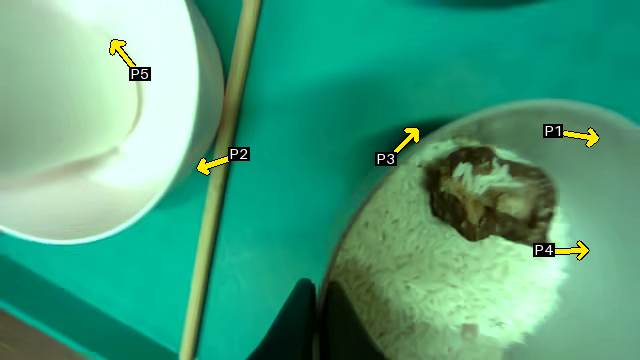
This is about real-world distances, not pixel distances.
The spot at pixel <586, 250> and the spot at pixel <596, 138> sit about 4.0 cm from each other.
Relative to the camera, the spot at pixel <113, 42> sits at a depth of 13.7 cm.
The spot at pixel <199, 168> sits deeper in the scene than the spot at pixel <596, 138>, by 6.1 cm.
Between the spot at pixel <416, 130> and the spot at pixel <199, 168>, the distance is 10.0 cm.
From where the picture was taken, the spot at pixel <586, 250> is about 10.7 cm away.
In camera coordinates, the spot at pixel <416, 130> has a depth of 13.7 cm.
